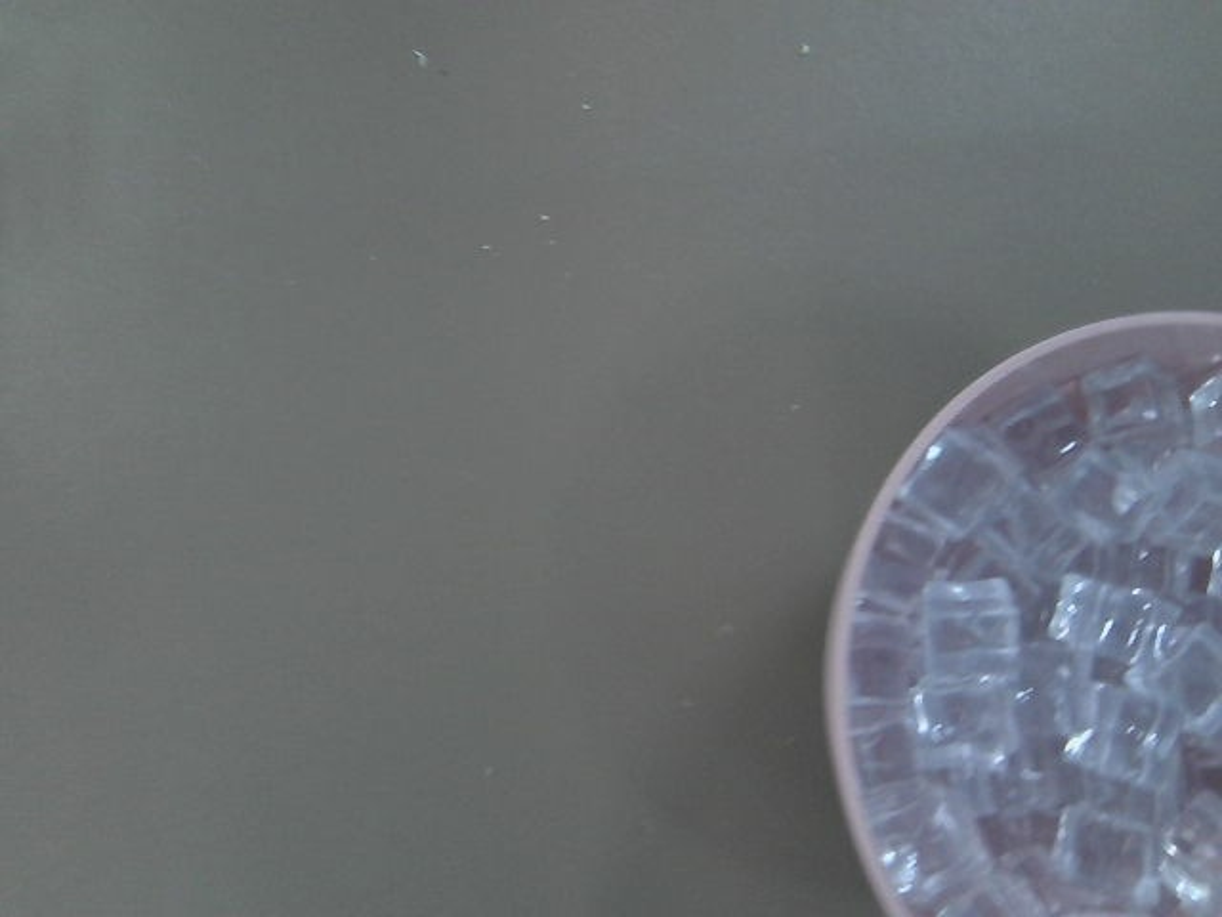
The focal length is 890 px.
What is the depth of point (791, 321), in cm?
33.5
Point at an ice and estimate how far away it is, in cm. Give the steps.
Location: (1104, 854)
Opposite edges: (1055, 838), (1156, 875)
Size in pixels = √((1156 − 1055)² + (875 − 838)²) = 108 px
Physical size ≈ 3.0 cm
Depth = focal length × physical size / size in pixels = 890 × 3.0 / 108 = 24.7 cm
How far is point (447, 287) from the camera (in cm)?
33.5
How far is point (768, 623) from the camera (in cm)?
31.4
